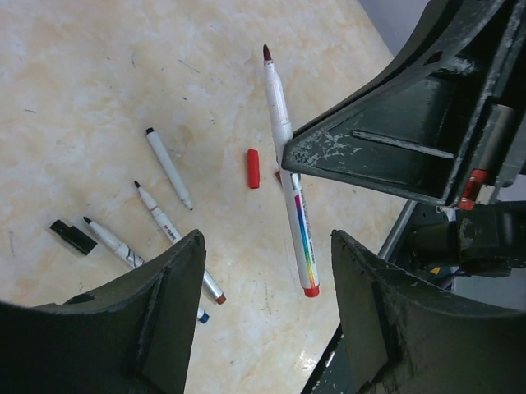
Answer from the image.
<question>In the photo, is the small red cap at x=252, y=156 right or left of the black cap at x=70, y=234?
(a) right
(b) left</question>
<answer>(a) right</answer>
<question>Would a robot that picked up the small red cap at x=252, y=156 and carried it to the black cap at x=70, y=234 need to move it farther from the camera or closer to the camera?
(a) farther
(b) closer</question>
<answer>(b) closer</answer>
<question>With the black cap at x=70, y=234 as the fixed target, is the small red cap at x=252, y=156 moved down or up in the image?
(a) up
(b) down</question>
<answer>(b) down</answer>
